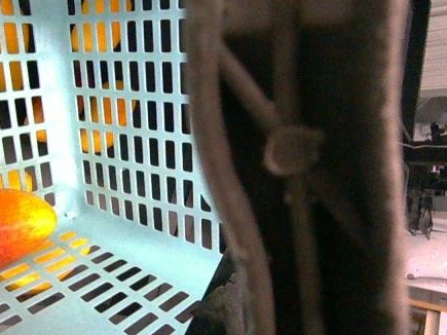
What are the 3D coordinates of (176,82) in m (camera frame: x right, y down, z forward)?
(-0.031, -0.056, 0.272)

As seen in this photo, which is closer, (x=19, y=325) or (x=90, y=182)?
(x=19, y=325)

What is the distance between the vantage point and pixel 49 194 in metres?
0.340

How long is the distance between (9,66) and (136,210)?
0.464 feet

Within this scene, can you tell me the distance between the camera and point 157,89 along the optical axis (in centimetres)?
27.8

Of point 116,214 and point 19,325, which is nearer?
point 19,325

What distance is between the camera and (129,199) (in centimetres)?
33.0

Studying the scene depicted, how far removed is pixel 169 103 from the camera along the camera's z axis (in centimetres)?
28.2

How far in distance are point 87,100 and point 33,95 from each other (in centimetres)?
4.0

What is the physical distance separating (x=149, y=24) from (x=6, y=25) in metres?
0.099

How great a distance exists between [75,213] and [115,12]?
0.172m

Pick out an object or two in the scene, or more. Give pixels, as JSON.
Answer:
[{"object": "brown handle", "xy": [300, 152]}]

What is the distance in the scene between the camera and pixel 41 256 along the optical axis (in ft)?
1.001

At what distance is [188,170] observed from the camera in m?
0.290

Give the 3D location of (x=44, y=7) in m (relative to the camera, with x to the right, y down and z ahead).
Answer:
(-0.133, -0.119, 0.300)

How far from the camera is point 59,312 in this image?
0.845 ft

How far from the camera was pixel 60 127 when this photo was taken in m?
0.333
